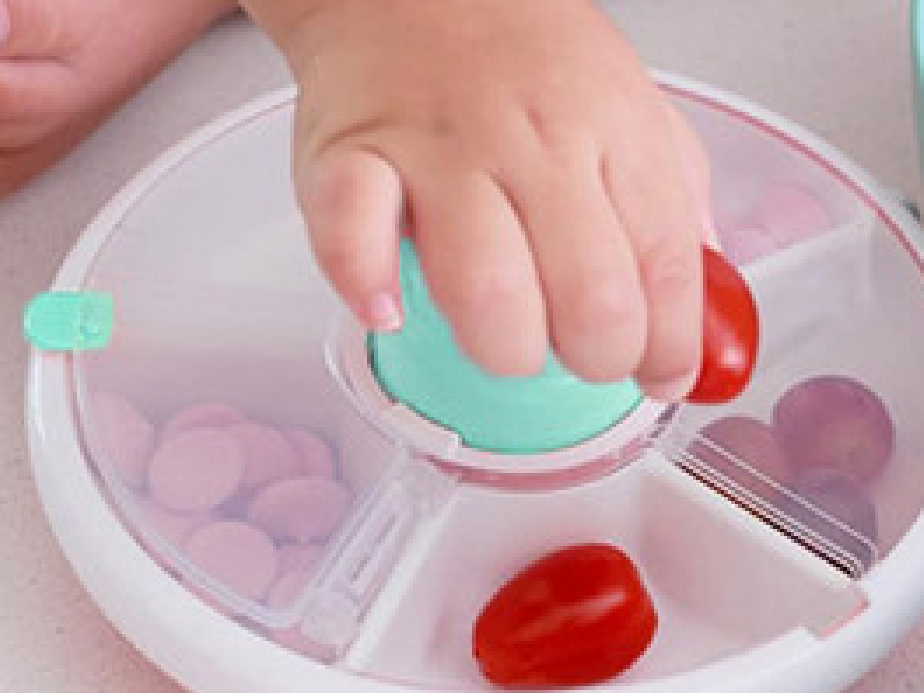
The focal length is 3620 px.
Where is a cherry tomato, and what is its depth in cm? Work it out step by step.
Location: (565, 621)
Opposite edges: (477, 659), (645, 589)
Apparent size = sqrt((645 - 477)**2 + (659 - 589)**2) = 182 px
Actual size ~ 3.4 cm
Distance from the camera = focal length * actual size / apparent size = 3620 * 3.4 / 182 = 67.6 cm
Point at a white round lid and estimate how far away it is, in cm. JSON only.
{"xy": [428, 526], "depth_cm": 68.5}
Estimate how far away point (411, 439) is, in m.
0.696
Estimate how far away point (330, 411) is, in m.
0.711
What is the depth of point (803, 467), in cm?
70.9
